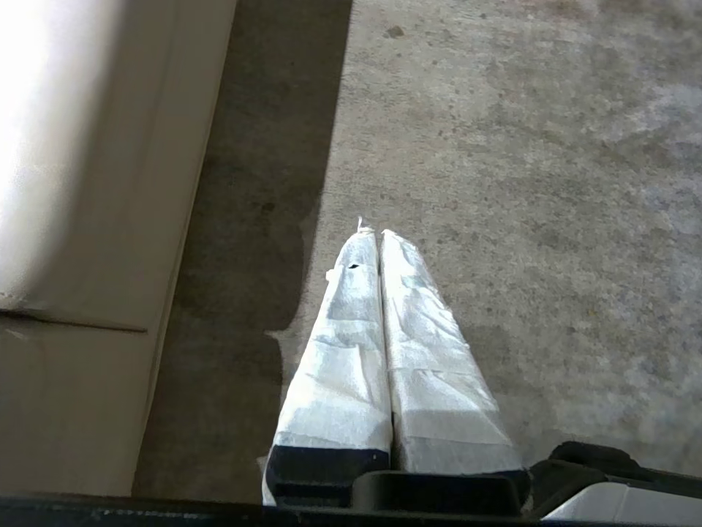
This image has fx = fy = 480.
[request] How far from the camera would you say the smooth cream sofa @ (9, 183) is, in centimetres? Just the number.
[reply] 21.5
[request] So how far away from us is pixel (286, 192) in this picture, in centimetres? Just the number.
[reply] 65.9
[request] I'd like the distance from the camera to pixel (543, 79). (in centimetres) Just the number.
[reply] 72.7
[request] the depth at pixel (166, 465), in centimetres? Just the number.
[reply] 58.1
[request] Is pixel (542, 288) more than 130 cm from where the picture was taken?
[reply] No
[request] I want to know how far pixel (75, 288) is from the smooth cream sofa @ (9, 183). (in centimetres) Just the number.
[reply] 6.9
